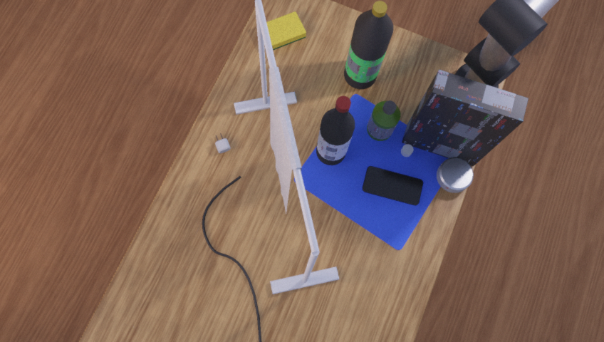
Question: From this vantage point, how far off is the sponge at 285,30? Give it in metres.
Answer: Approx. 1.46m

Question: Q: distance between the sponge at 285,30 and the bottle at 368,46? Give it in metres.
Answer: Approx. 0.31m

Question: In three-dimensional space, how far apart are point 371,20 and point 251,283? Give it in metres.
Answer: Approx. 0.66m

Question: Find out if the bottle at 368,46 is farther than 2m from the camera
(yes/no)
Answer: No

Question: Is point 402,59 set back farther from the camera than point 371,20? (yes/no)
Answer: Yes

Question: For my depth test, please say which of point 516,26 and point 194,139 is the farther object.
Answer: Point 194,139

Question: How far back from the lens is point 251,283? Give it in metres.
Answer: Approx. 1.29m

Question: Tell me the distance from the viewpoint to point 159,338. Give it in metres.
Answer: Approx. 1.25m

